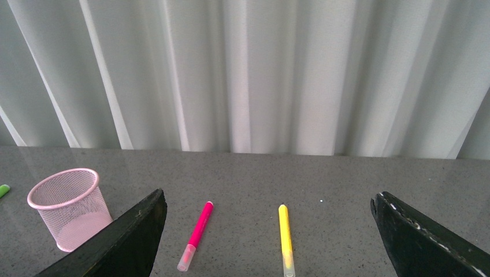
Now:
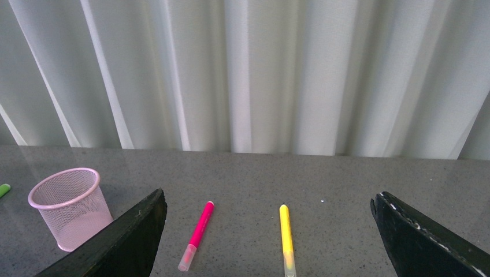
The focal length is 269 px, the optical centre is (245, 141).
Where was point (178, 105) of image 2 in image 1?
[177, 106]
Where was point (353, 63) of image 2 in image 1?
[352, 63]
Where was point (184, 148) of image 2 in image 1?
[183, 148]
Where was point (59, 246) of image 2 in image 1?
[58, 247]
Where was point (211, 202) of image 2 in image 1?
[210, 202]
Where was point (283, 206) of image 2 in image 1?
[282, 206]
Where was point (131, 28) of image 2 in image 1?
[130, 29]
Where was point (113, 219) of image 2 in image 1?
[113, 219]
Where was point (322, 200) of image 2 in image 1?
[321, 200]
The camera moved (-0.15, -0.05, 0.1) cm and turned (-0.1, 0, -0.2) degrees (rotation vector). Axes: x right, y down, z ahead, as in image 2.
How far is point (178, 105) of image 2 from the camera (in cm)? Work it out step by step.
In image 1: (177, 106)
Lens distortion: small
Corrected for the turn = (177, 106) rotated by (0.1, 0, 0.2) degrees = (177, 105)
Disparity in x = 177 − 178 = -1 px, too small to triangulate
Depth ≈ 59.9 cm
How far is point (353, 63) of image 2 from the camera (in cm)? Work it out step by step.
In image 1: (352, 63)
Lens distortion: small
Corrected for the turn = (352, 63) rotated by (0.1, 0, 0.2) degrees = (352, 63)
Disparity in x = 352 − 353 = -1 px, too small to triangulate
Depth ≈ 55.2 cm
